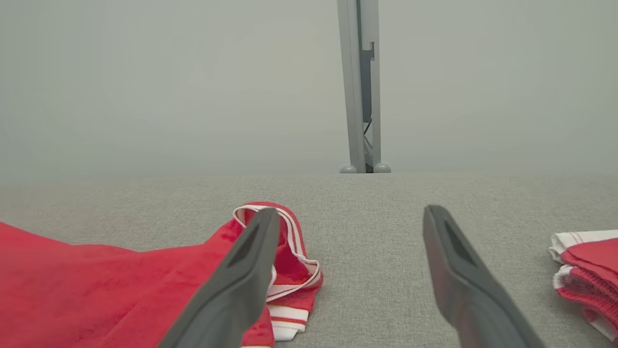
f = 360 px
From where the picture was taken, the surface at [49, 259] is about 30 centimetres away.
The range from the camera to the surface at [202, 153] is 86 centimetres.
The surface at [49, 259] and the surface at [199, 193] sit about 21 centimetres from each other.
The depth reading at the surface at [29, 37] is 79 centimetres.
